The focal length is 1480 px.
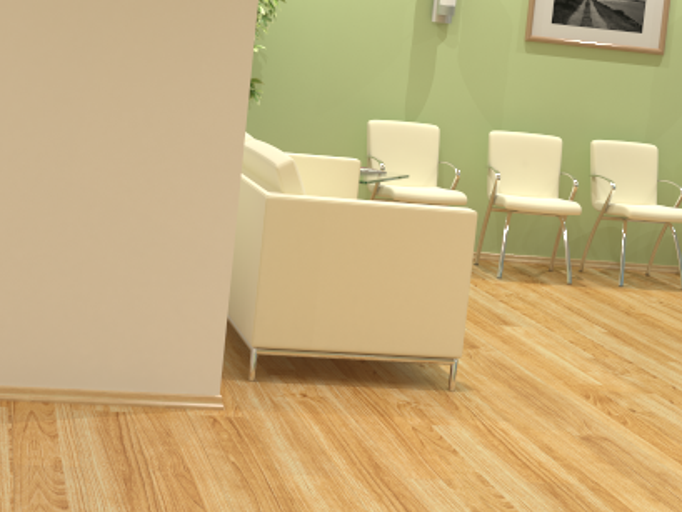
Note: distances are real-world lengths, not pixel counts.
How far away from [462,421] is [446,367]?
35.2 inches

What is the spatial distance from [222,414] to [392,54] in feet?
15.3

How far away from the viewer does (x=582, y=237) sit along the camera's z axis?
33.0 feet

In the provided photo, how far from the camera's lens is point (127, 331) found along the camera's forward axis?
17.4ft

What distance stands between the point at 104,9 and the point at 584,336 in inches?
137

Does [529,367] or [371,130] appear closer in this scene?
[529,367]

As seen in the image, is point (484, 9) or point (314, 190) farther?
point (484, 9)

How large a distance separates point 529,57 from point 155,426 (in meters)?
5.37

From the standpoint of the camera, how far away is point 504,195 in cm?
919

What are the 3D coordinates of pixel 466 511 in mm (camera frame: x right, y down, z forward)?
(378, 768, 4545)

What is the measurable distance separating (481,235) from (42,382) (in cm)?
478

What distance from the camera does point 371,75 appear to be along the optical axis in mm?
9536

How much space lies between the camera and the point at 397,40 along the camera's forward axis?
31.3 feet

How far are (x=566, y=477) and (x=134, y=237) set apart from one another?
5.58 feet

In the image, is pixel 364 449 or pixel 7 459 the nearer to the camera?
pixel 7 459

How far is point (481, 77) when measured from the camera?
9705 mm

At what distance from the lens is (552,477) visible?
4999 millimetres

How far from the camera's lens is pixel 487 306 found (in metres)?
8.17

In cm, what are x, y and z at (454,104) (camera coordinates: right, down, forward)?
(75, -100, 969)

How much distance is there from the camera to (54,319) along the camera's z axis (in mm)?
5223

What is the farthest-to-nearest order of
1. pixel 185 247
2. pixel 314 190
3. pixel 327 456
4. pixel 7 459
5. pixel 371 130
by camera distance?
1. pixel 371 130
2. pixel 314 190
3. pixel 185 247
4. pixel 327 456
5. pixel 7 459

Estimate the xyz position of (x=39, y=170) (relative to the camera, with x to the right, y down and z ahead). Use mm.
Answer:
(-1050, -297, 5123)

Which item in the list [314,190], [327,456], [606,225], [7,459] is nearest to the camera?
[7,459]
